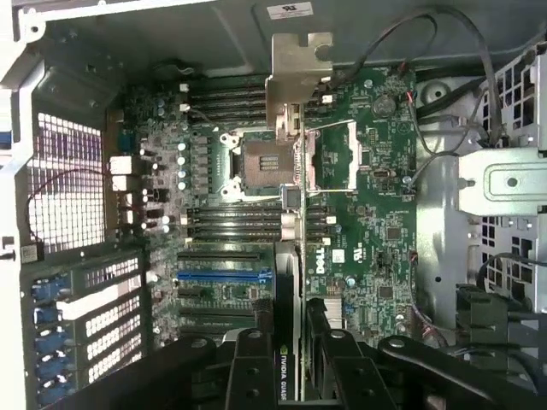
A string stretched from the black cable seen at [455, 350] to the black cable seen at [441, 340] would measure 6.5 cm.
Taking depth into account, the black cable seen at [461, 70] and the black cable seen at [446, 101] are 3.3 cm apart.
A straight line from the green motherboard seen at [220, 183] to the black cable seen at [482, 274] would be 27.3 cm long.
